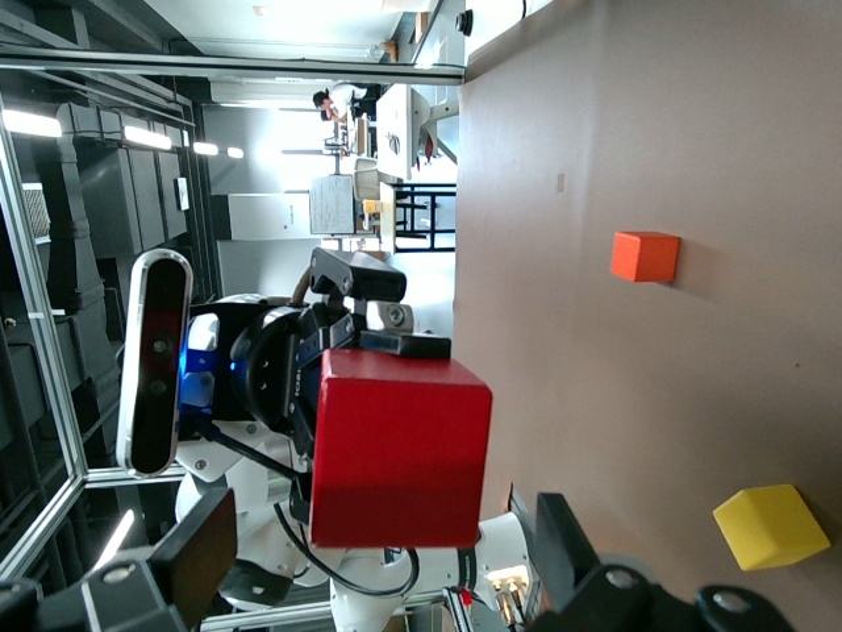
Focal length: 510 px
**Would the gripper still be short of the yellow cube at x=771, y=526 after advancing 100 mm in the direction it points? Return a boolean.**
True

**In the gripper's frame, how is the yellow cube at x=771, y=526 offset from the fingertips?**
Go 28 cm to the right, 13 cm down and 21 cm forward.

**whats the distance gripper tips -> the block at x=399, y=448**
That's about 5 cm.

